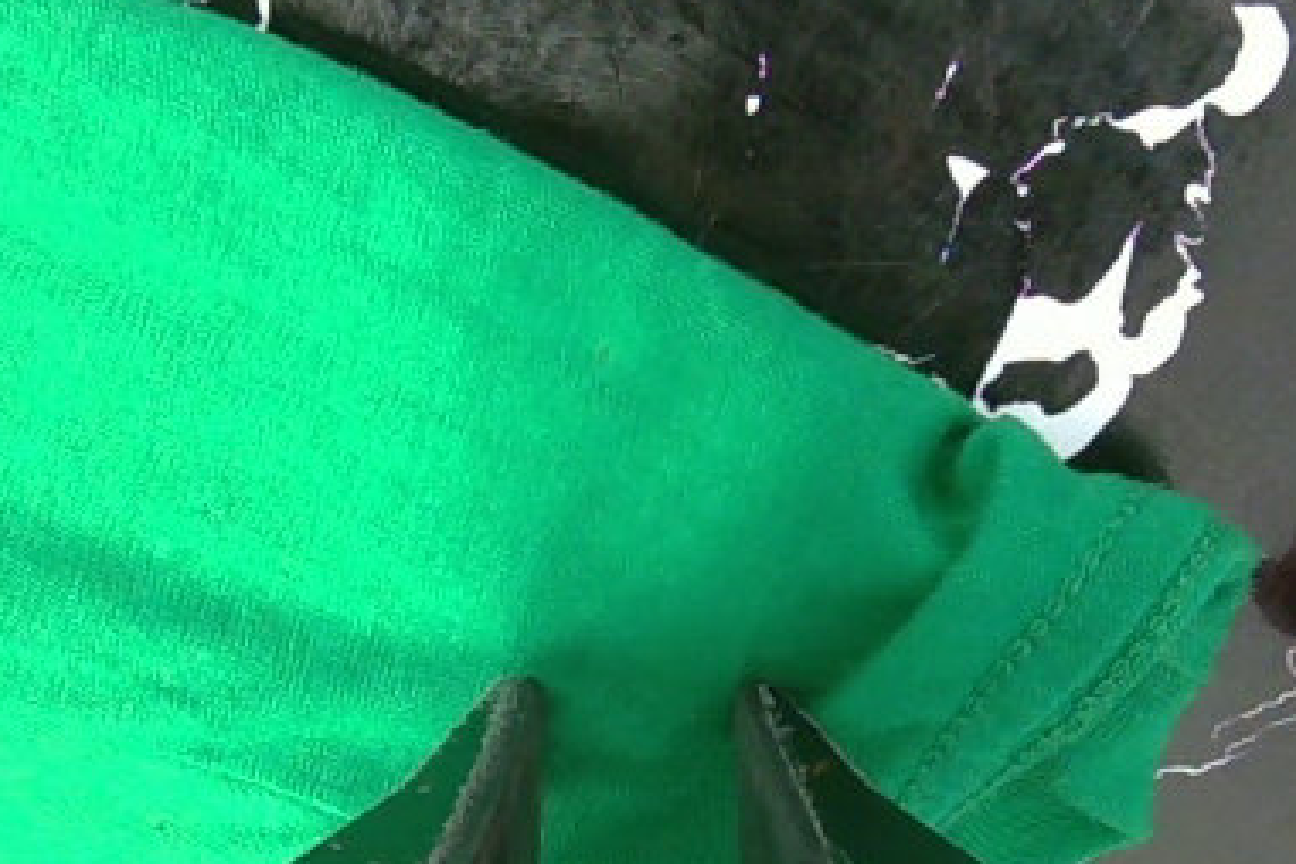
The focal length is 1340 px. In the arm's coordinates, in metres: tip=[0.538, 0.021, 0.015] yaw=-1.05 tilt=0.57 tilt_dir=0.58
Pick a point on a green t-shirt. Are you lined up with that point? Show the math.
Green t-shirt: at (86, 413)
Where the gripper would land: (633, 711)
Gap right in the picture ≈ -0.058 m
Gap up in the picture ≈ 0.035 m
Picture right, in the arm's axes = (cos(yaw), sin(yaw)) = (cos(-1.05), sin(-1.05)) = (0.498, -0.867)
Picture up, in the arm's axes = (-sin(yaw), cos(yaw)) = (0.867, 0.498)
Move = gap right * picture right + gap up * picture up = -0.058 * (0.498, -0.867) + 0.035 * (0.867, 0.498) = (0.001, 0.068) m
Target = tip + move = (0.538, 0.021) + (0.001, 0.068) = (0.539, 0.089) m
Distance to move = sqrt(0.001^2 + 0.068^2) = 0.068 m
Lined up (within 0.02 m)? 0.068 >= 0.02, so no
